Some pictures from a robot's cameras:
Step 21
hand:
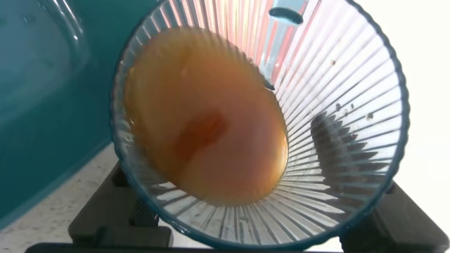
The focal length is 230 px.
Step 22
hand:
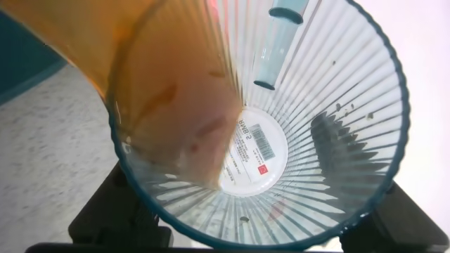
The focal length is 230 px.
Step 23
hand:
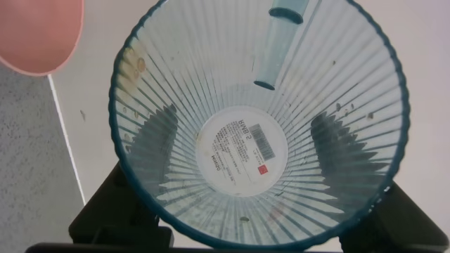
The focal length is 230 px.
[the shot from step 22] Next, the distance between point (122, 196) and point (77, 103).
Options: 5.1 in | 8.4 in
8.4 in

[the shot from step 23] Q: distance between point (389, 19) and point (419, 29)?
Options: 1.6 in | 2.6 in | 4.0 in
1.6 in

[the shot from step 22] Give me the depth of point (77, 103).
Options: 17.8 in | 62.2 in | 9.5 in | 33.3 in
9.5 in

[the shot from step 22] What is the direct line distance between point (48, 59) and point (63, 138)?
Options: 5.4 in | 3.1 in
5.4 in

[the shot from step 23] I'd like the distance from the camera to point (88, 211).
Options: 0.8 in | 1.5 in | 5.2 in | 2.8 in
2.8 in

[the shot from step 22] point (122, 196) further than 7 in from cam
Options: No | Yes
No

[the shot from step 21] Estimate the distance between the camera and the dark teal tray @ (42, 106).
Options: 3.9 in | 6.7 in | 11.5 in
6.7 in

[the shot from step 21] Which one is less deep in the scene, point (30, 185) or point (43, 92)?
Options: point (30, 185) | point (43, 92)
point (30, 185)

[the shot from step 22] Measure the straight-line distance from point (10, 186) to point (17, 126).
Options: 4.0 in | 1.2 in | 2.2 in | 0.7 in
2.2 in

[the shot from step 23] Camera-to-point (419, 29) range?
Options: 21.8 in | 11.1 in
11.1 in

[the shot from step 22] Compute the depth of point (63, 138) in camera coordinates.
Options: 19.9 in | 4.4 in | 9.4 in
9.4 in

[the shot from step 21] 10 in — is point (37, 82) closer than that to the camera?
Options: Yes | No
Yes

